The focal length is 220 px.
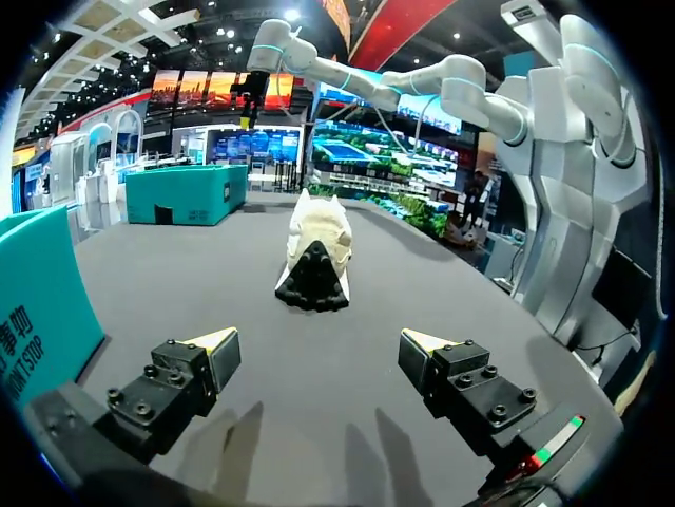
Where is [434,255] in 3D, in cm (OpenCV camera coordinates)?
(24.6, 0.5, 49.3)

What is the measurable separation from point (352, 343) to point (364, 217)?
2.008 feet

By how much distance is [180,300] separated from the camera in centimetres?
22.7

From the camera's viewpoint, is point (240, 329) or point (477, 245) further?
point (477, 245)

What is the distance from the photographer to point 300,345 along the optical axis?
20.1 cm

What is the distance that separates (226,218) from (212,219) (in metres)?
0.08

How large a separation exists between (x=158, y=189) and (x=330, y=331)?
536mm

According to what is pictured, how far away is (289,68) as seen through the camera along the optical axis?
1.767 feet

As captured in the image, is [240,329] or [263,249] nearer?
[240,329]

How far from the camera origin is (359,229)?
0.61 m

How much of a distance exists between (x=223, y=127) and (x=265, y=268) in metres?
5.50

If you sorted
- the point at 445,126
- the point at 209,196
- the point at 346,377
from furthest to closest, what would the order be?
the point at 445,126, the point at 209,196, the point at 346,377

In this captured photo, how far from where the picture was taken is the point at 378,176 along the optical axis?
8.801 feet

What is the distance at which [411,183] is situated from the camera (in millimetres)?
2800

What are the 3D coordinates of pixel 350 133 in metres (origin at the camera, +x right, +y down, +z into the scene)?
(0.242, -1.438, 2.420)

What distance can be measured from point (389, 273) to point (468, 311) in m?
0.15

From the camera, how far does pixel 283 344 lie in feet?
0.65

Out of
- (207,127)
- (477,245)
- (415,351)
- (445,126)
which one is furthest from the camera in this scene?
(207,127)

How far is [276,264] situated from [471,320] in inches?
12.25

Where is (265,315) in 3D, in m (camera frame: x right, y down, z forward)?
(-0.073, 0.069, 0.235)

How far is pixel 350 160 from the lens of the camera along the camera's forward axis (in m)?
2.54

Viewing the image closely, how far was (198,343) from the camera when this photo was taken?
0.08 meters
